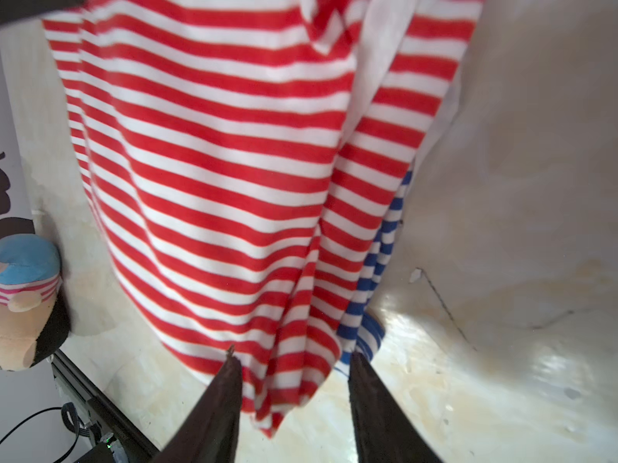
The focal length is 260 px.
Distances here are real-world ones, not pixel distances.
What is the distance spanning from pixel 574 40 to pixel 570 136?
0.025m

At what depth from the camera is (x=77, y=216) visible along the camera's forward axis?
0.294 meters

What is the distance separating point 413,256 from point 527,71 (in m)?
0.067

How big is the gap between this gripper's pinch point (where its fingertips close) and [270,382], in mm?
10

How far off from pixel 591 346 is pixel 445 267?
1.75 inches

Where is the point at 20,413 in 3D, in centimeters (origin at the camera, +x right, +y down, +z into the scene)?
(-54.3, 32.1, 46.9)

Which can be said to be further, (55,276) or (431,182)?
(55,276)

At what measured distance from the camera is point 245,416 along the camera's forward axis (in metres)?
0.191

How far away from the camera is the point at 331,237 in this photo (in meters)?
0.098

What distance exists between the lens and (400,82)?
0.078 metres

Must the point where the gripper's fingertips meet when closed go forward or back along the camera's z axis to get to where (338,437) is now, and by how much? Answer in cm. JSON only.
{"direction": "forward", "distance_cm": 5.3}

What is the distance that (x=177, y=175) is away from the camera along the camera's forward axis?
91mm

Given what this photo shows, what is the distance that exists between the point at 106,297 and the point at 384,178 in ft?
1.116

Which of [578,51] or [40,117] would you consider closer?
[578,51]

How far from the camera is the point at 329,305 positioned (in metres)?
0.106

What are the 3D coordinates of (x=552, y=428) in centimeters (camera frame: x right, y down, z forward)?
(8.4, 6.3, 9.8)

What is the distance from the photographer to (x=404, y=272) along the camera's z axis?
11.4 centimetres

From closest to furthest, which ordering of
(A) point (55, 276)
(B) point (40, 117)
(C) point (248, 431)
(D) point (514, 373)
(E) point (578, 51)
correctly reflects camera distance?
(E) point (578, 51)
(D) point (514, 373)
(C) point (248, 431)
(B) point (40, 117)
(A) point (55, 276)

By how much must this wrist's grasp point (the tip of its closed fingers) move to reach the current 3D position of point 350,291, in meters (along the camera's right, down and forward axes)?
(0.023, -0.025, 0.008)

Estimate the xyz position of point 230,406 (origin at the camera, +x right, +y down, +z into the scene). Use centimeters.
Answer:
(-2.4, 5.0, 8.0)

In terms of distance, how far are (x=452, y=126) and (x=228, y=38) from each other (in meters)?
0.082

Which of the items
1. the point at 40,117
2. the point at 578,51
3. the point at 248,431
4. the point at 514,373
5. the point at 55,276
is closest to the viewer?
the point at 578,51

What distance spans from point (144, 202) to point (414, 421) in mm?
146

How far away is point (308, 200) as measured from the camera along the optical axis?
88mm

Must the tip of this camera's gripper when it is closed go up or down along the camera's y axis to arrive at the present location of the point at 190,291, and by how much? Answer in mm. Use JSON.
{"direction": "up", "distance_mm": 25}

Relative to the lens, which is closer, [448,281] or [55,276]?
[448,281]

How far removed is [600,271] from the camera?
0.084 m
